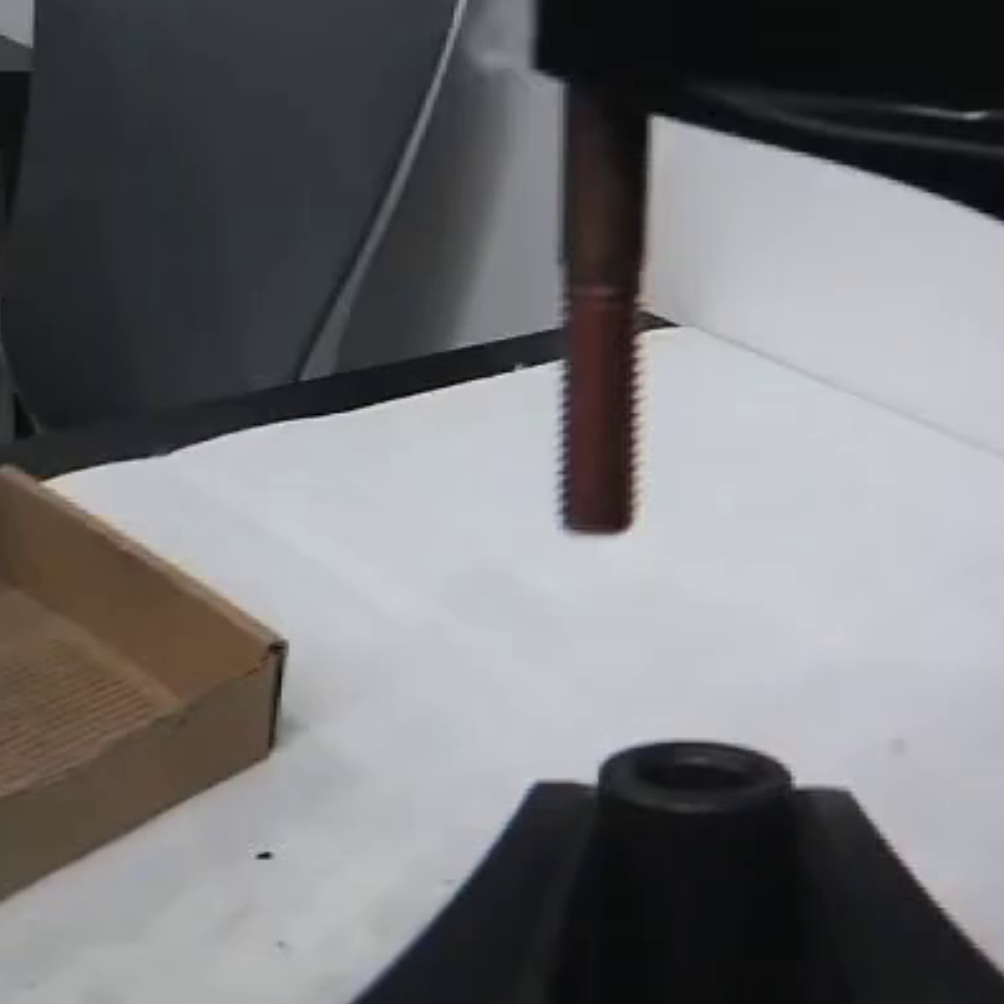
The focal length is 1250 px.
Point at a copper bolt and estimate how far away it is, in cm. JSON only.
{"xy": [604, 176], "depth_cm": 12.5}
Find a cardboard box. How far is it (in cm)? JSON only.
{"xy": [62, 685], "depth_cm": 40.6}
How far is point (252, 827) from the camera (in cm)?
36.5
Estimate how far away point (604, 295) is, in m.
0.13
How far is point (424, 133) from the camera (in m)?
0.86
